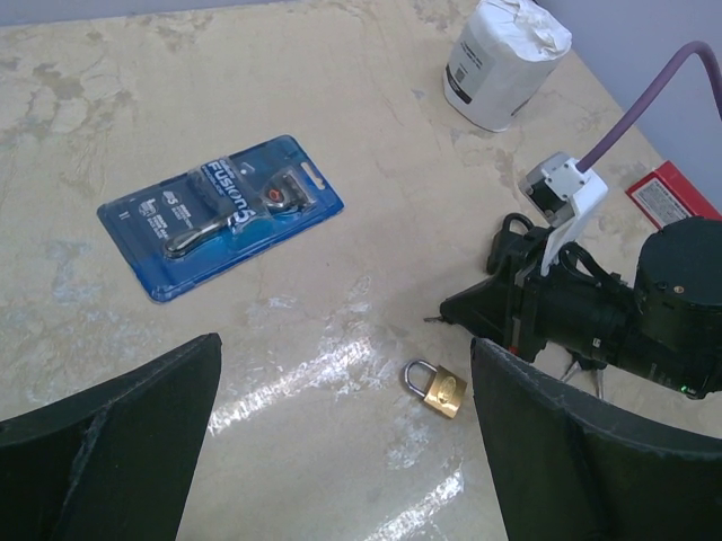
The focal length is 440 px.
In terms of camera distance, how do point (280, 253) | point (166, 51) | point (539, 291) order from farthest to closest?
point (166, 51) → point (280, 253) → point (539, 291)

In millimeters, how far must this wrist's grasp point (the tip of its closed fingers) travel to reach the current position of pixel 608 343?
223

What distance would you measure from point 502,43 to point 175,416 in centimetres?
48.9

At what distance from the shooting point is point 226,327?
0.36 metres

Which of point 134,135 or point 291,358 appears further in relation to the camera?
point 134,135

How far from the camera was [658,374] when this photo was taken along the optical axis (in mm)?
279

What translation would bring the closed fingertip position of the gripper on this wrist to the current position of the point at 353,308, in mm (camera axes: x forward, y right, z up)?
(254, -5, -7)

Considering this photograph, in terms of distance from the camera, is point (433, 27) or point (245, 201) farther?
point (433, 27)

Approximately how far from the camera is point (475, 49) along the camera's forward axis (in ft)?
1.60

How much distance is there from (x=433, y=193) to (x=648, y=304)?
0.28 m

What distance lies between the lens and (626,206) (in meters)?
0.58

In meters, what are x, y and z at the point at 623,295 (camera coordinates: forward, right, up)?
(0.291, 0.170, -0.015)

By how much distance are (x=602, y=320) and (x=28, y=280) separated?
1.368 ft

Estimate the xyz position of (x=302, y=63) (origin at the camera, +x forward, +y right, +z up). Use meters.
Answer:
(0.508, -0.076, 0.244)

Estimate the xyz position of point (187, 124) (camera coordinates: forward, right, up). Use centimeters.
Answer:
(42.8, -17.7, 14.7)

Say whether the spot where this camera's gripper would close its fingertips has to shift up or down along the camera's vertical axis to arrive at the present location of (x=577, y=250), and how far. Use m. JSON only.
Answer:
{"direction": "up", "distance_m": 0.042}

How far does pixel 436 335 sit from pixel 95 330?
0.932 ft

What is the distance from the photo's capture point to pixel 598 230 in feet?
1.78

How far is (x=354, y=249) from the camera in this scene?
0.43 metres

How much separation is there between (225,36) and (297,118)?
13.2 centimetres

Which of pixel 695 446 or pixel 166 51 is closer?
pixel 695 446

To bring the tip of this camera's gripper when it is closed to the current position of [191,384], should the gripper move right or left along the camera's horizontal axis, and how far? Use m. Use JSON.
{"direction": "left", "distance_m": 0.041}

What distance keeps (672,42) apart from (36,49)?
0.80 meters

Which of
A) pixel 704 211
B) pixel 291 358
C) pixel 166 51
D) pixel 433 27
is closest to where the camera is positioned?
pixel 291 358

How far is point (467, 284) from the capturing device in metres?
0.45

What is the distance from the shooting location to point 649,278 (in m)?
0.23

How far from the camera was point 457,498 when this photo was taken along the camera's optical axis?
0.36 m
